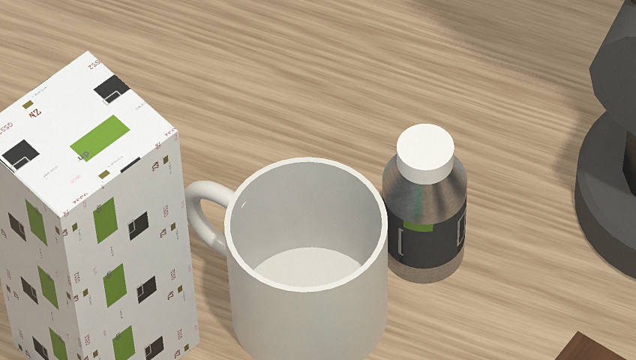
The box located at (94, 223) sits 1.32 m from the camera.
The distance from the camera to the bottle located at (424, 205) is 1.44 m.
Seen from the camera, pixel (612, 190) lies at a depth of 1.49 m.
The distance from the camera to pixel (506, 220) is 1.52 m.
Along the camera's viewing axis, the mug located at (301, 247) is 1.51 m out.
Judging by eye, pixel (546, 44) is 1.59 m from the camera.
Measured in 3D, the distance from the box located at (94, 223) to the bottle located at (424, 205) is 0.20 m.
